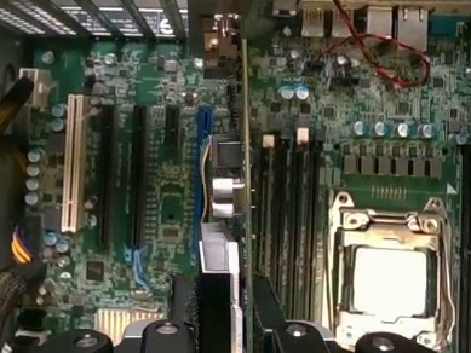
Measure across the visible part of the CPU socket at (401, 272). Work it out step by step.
Actual size: about 7.3 cm
Opposite edges: (328, 268), (450, 275)
Size in the image = sqrt((450 - 328)^2 + (275 - 268)^2) = 122 px
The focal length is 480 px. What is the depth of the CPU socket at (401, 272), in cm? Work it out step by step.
Depth = focal length * actual size / size in the image = 480 * 7.3 / 122 = 28.7 cm
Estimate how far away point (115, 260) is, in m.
0.305
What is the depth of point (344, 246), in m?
0.291
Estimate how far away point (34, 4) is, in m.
0.229
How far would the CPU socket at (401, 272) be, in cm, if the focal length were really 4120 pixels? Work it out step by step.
Depth = focal length * actual size / size in the image = 4120 * 7.3 / 122 = 246.5 cm
